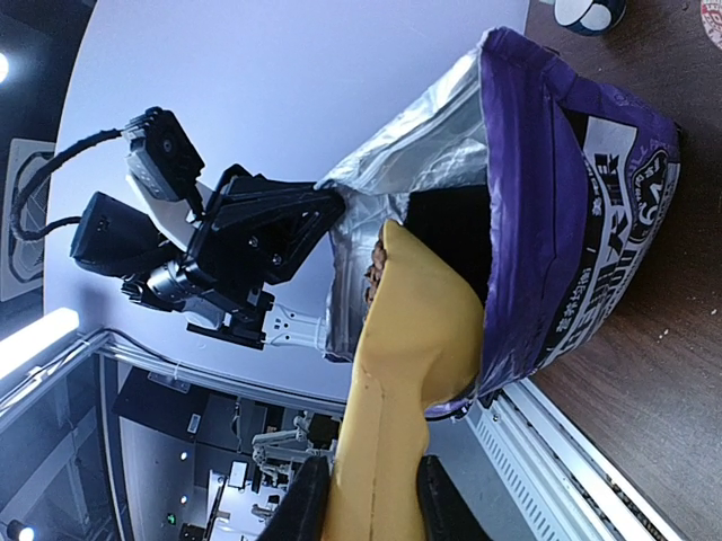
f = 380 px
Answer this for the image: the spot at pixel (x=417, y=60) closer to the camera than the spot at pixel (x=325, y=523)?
no

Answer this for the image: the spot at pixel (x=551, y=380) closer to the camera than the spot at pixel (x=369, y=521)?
no

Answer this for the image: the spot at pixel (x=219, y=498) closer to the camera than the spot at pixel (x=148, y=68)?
no

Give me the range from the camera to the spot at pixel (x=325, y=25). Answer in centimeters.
63.9 cm

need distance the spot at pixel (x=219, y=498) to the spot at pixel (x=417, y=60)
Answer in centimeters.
411.9 cm

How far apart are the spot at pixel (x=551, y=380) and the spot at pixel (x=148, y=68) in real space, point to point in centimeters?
86.9 cm

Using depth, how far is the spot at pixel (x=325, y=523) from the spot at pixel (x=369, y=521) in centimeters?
1.0 cm

